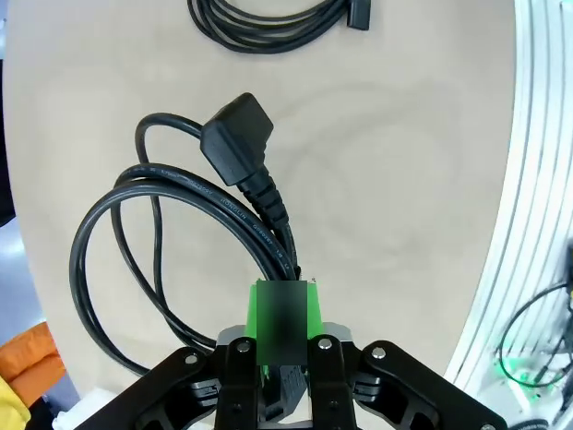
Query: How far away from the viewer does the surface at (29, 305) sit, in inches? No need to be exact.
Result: Approximately 71in
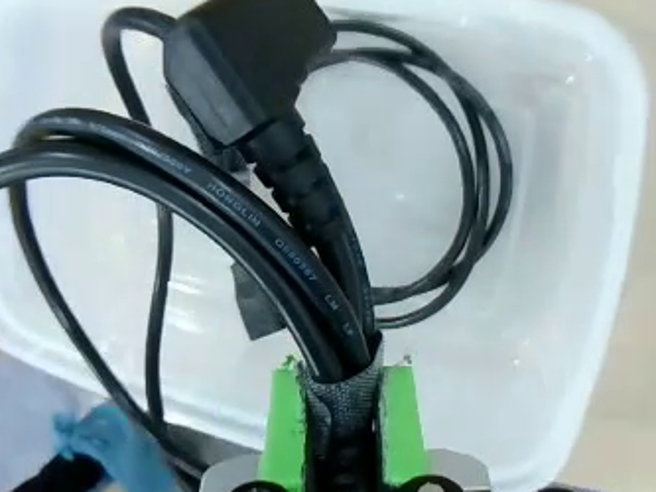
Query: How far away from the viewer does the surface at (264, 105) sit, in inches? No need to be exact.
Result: Approximately 5in
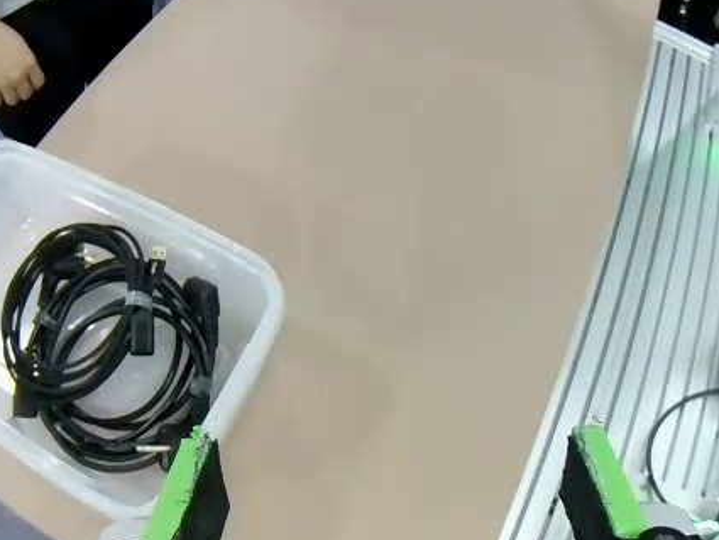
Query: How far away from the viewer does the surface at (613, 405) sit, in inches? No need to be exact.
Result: Approximately 26in
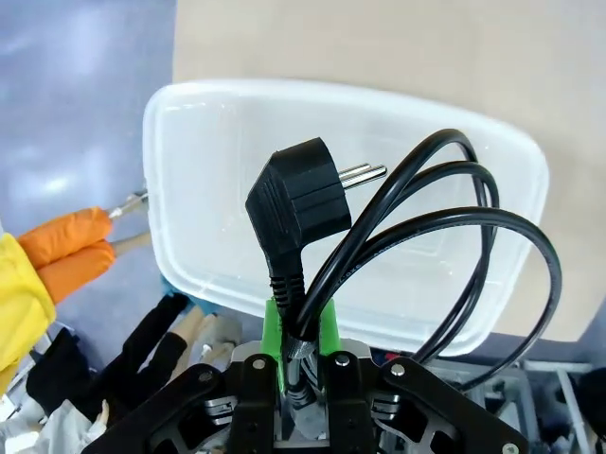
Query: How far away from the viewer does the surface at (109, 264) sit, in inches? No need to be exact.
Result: Approximately 52in
